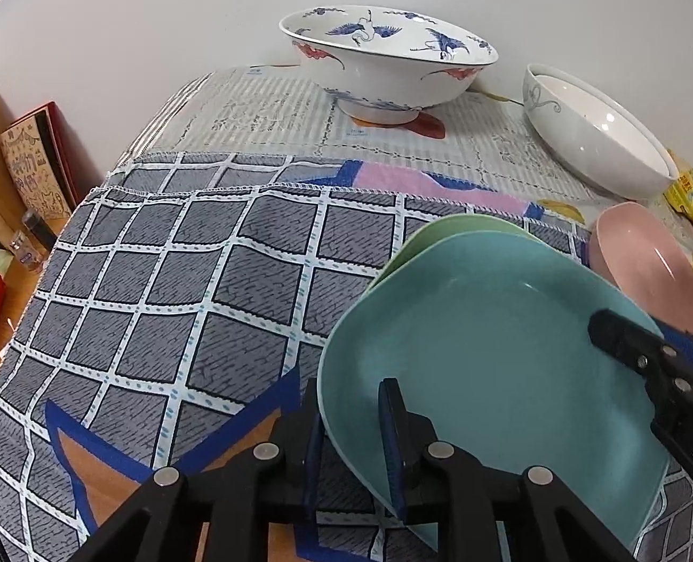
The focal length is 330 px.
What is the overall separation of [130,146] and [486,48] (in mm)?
327

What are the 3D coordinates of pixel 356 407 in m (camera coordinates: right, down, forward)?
(0.004, 0.046, 0.113)

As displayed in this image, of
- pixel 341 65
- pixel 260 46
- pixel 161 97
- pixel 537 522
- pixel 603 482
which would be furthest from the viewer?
pixel 161 97

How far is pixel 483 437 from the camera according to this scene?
12.1 cm

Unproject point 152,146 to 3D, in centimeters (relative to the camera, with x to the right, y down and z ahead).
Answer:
(-16.5, -11.8, 22.9)

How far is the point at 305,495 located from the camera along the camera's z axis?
0.211ft

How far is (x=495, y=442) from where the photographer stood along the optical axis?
120mm

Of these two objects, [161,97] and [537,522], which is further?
[161,97]

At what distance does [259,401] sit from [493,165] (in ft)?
0.79

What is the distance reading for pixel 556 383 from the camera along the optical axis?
0.13m

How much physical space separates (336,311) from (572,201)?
0.22 m

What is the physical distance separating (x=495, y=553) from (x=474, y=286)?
0.419ft

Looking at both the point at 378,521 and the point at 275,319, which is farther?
the point at 275,319

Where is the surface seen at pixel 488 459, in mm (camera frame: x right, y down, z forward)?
(61, 75, 115)

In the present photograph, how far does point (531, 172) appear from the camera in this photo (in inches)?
9.52

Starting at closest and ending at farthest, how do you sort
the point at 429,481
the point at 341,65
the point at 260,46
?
1. the point at 429,481
2. the point at 341,65
3. the point at 260,46

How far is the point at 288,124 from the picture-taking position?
24.8cm

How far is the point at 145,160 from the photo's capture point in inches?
8.30

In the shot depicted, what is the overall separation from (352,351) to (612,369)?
0.13 m

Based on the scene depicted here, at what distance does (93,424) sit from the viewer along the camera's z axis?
9.7cm

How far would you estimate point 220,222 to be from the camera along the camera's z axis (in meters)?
0.17

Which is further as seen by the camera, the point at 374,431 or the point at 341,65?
the point at 341,65

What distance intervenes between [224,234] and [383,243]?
0.09 meters
